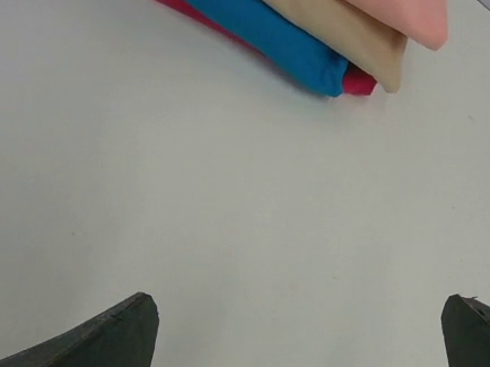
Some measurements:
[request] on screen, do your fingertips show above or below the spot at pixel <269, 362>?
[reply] Above
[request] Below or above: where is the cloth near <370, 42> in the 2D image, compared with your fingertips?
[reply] Above
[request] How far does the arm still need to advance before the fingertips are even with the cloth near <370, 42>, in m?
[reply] Approximately 0.273 meters
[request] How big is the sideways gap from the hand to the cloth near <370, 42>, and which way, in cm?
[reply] Right: 4.6 centimeters
